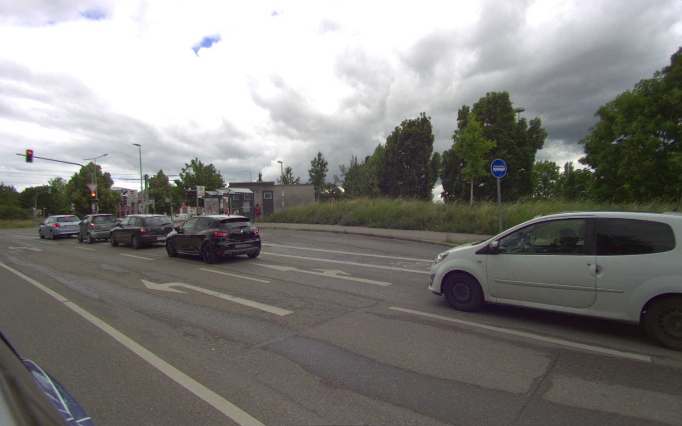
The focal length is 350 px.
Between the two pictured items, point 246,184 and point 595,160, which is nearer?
point 595,160

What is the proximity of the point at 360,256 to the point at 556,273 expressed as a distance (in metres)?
7.13

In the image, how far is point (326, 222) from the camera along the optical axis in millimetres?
24794

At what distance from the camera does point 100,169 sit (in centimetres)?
7563

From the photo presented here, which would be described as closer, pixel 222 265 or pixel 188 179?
pixel 222 265

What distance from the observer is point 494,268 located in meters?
4.87

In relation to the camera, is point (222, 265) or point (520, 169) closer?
point (222, 265)

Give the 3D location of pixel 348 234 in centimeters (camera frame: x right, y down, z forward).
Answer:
(70, 116, 1857)

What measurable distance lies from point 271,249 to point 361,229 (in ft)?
24.1

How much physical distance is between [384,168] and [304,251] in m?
22.6

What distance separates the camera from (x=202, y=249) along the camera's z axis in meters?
10.8

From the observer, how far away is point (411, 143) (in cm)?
3281

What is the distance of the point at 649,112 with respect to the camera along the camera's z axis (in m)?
17.1

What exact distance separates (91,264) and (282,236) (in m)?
8.89

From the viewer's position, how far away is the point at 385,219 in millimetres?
21156

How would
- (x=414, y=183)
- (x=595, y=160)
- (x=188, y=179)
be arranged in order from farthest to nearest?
(x=188, y=179) > (x=414, y=183) > (x=595, y=160)

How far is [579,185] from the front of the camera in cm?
4913

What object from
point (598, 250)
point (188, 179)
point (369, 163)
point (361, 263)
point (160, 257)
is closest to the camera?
point (598, 250)

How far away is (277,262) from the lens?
1039 centimetres

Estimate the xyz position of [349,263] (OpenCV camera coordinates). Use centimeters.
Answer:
(39, 140, 985)

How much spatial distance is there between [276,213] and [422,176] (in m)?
14.9

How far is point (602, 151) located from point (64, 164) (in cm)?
3822

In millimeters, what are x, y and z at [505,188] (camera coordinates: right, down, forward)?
(11648, -1577, 24357)
